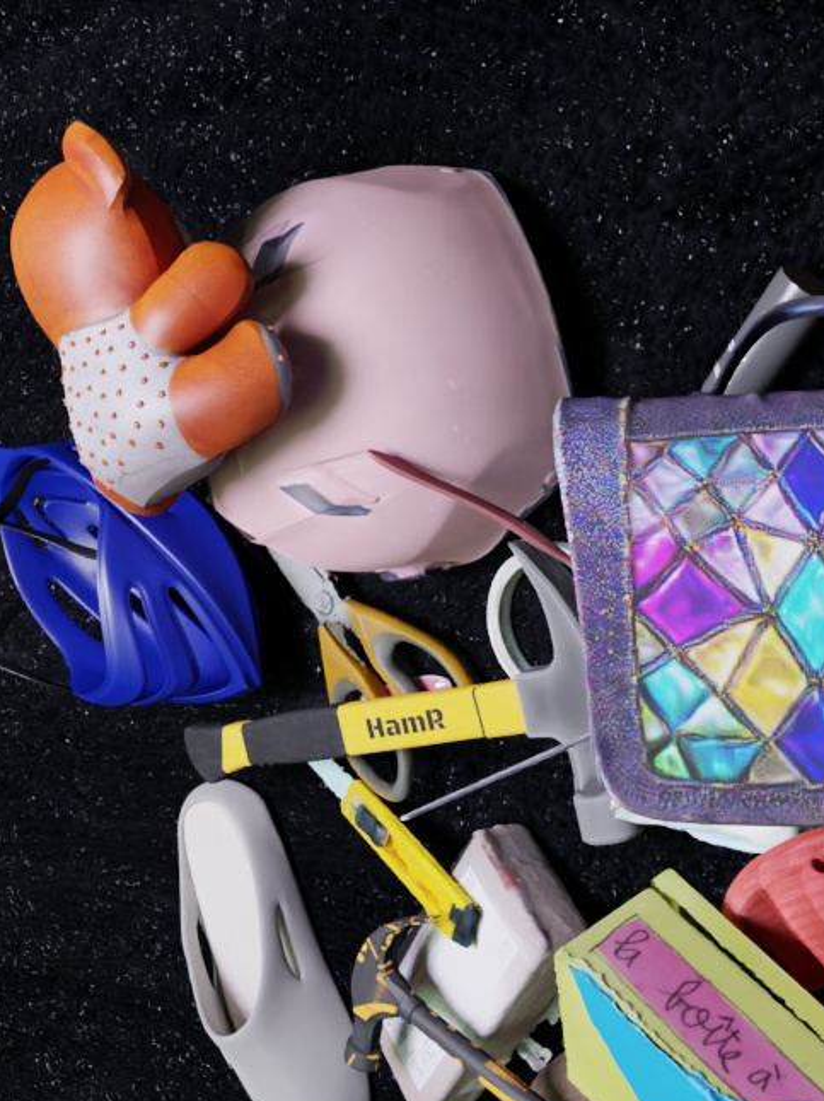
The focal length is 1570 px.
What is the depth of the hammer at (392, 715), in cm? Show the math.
Edge pixels: (184, 732), (590, 732)
Physical size across the line of sight ≈ 23.9 cm
Size in pixels = 590 - 184 = 406 px
Depth = focal length · physical size / size in pixels = 1570 · 23.9 / 406 = 92.4 cm
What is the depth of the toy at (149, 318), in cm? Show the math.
Edge pixels: (67, 126), (211, 467)
Physical size across the line of sight ≈ 18.4 cm
Size in pixels = √((211 - 67)² + (467 - 126)²) = 370 px
Depth = focal length · physical size / size in pixels = 1570 · 18.4 / 370 = 78.1 cm
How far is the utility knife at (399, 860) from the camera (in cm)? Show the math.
Edge pixels: (318, 760), (475, 939)
Physical size across the line of sight ≈ 14.7 cm
Size in pixels = √((475 - 318)² + (939 - 760)²) = 238 px
Depth = focal length · physical size / size in pixels = 1570 · 14.7 / 238 = 97.0 cm
